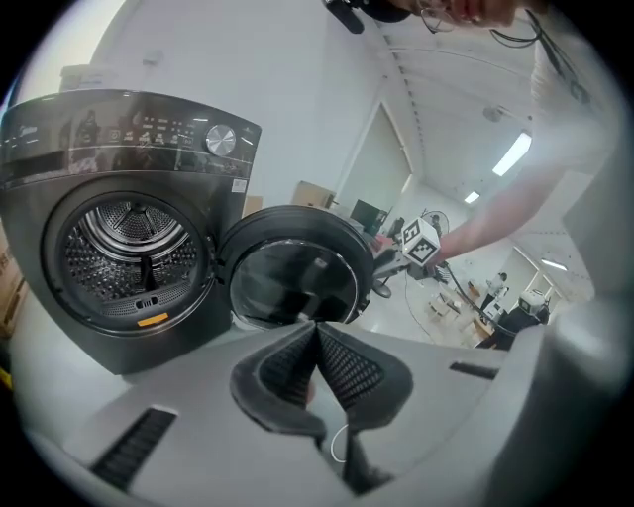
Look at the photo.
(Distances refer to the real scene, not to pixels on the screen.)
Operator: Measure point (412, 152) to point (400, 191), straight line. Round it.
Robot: 5 ft
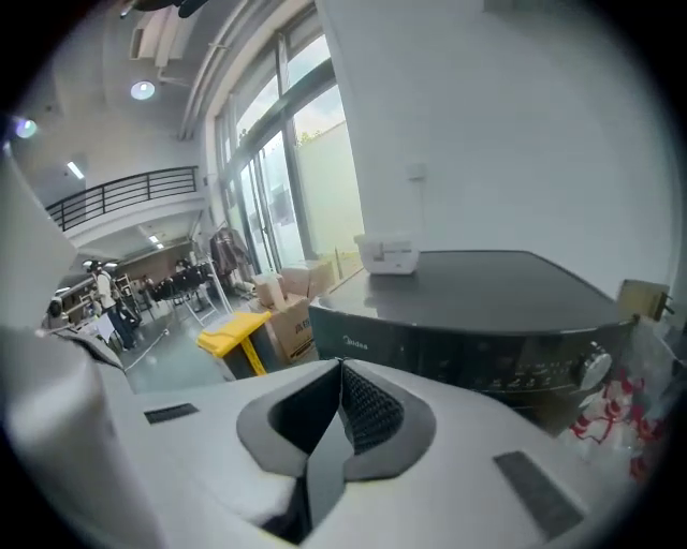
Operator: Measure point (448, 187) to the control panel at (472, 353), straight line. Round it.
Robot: 3 ft
